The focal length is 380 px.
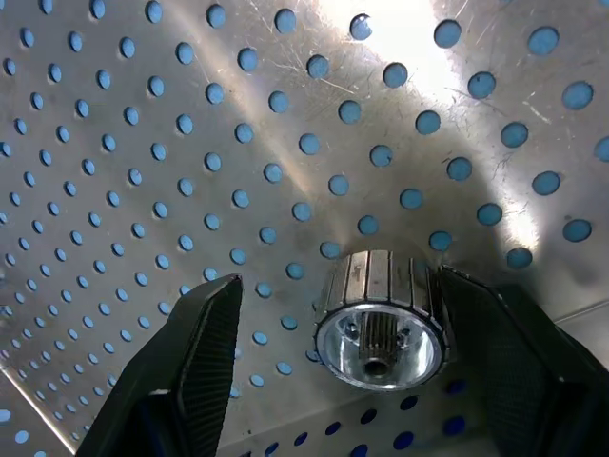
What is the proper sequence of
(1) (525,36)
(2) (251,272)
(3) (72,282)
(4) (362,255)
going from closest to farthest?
(1) (525,36) → (4) (362,255) → (2) (251,272) → (3) (72,282)

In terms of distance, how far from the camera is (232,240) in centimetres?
13.7

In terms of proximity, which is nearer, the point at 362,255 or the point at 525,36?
the point at 525,36

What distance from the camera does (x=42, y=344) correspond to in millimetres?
202

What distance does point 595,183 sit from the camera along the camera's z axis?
94 mm

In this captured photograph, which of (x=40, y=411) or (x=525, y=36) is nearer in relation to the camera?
(x=525, y=36)

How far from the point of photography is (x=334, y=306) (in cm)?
9.9

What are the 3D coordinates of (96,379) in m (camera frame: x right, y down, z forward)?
(-0.112, 0.079, 0.198)

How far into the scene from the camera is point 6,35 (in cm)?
14.0

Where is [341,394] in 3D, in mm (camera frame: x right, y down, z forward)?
(14, 63, 143)

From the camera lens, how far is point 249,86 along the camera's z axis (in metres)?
0.12

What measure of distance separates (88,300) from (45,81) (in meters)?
0.10

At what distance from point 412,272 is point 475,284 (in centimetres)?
1.8

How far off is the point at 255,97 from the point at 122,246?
0.09 metres

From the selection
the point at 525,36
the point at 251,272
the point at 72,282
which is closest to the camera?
the point at 525,36

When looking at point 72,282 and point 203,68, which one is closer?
point 203,68

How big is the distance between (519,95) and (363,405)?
0.363 ft

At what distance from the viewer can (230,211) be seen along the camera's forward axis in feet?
0.44

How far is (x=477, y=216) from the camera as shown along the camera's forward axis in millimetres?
106

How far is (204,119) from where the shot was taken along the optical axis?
0.12 metres

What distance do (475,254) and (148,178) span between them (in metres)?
0.12

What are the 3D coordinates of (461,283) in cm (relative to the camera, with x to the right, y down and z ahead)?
(4.0, 1.3, 9.6)
